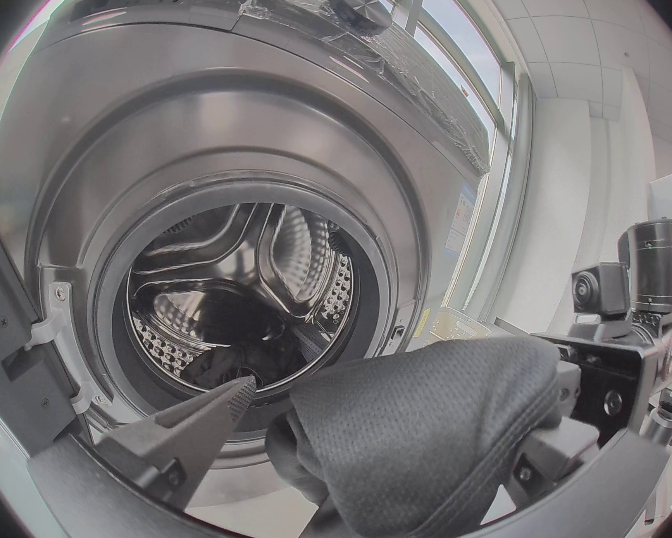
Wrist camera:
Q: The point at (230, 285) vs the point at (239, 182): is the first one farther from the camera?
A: yes
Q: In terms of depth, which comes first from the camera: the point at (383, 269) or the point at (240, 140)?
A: Going with the point at (240, 140).
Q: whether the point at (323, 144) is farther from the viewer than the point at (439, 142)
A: no
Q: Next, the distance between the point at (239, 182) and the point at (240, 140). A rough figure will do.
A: Close to 30 mm.
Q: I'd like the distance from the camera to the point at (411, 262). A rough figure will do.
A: Roughly 251 mm.
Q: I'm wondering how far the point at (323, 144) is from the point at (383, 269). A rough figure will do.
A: My estimate is 141 mm.
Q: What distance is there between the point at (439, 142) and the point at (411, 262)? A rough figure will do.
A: Around 152 mm, point to point.
